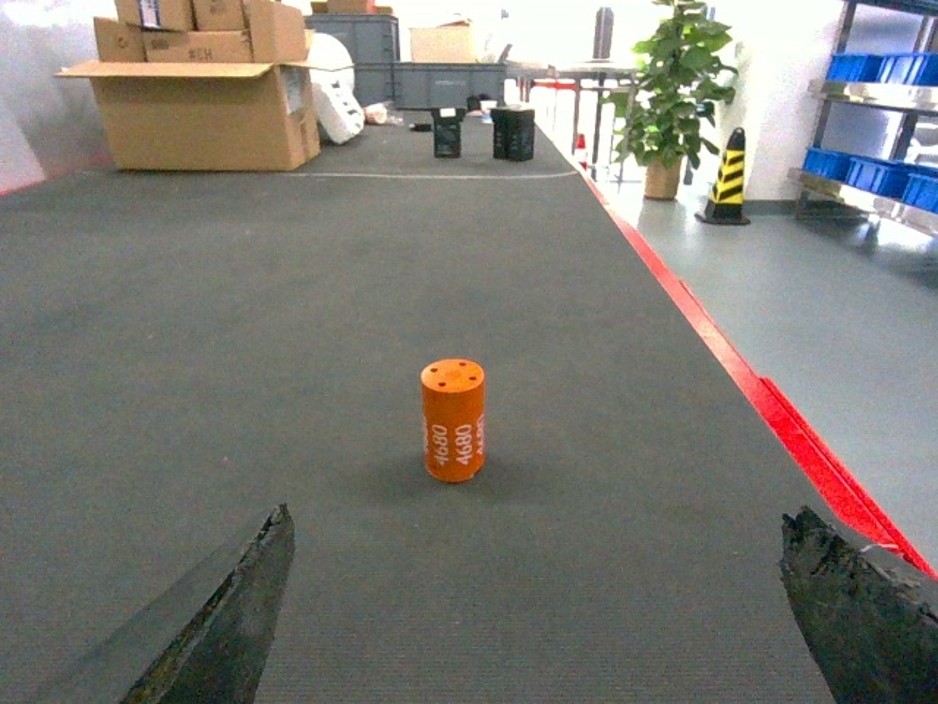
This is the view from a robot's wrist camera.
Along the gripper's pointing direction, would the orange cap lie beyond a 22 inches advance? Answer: no
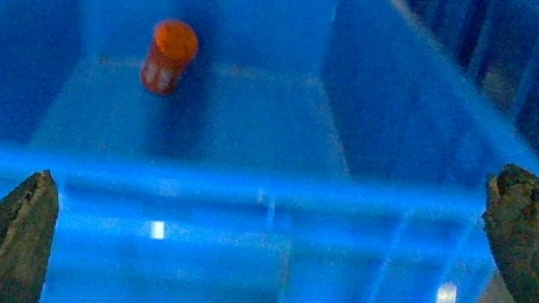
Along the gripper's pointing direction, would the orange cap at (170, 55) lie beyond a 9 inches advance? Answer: yes
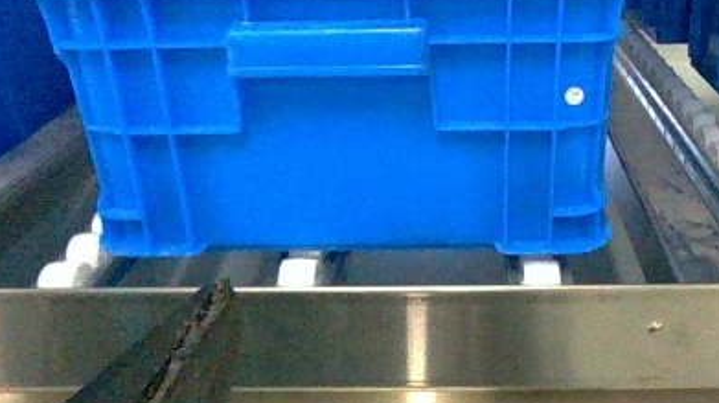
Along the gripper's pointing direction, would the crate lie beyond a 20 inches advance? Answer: no
